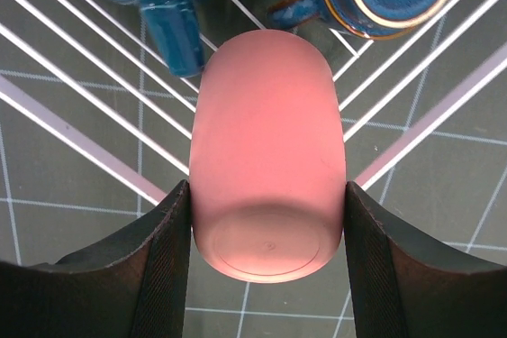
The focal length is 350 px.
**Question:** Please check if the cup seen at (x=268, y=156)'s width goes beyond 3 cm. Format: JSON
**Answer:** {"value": true}

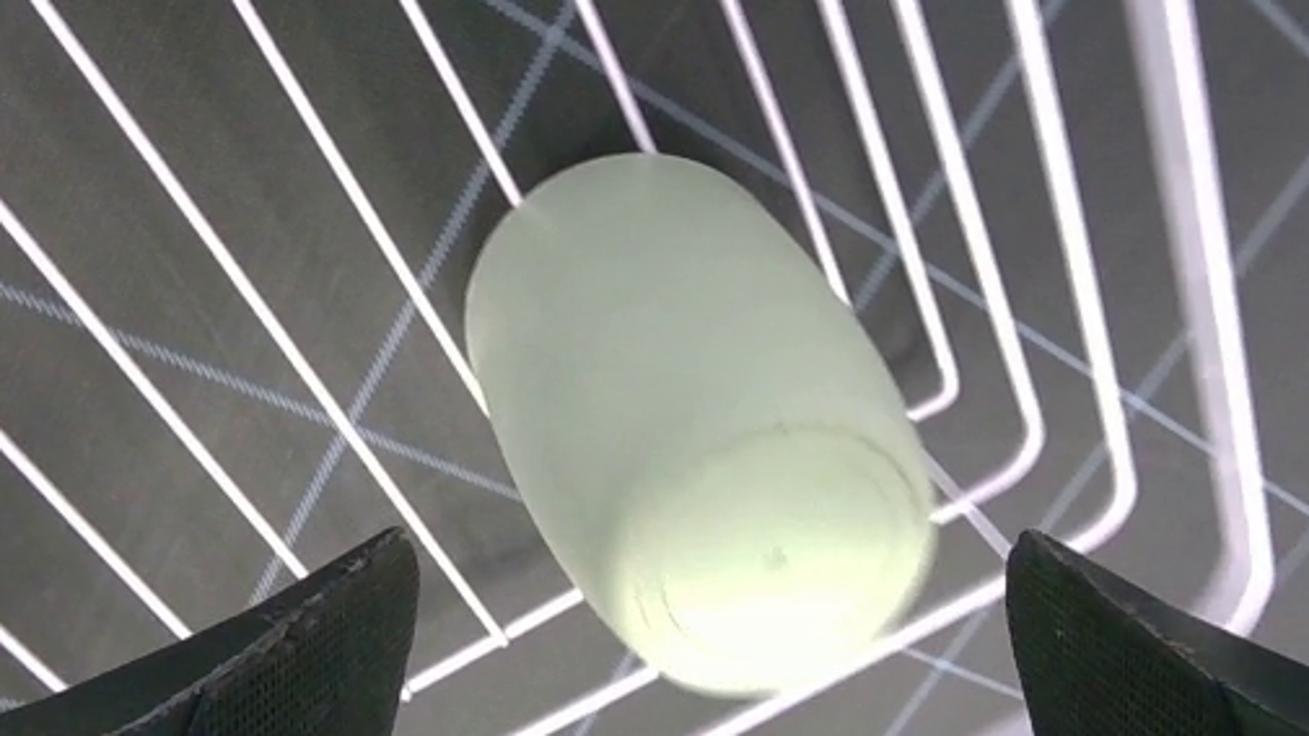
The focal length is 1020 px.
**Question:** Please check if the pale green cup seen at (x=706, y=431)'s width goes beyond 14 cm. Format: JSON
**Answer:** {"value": false}

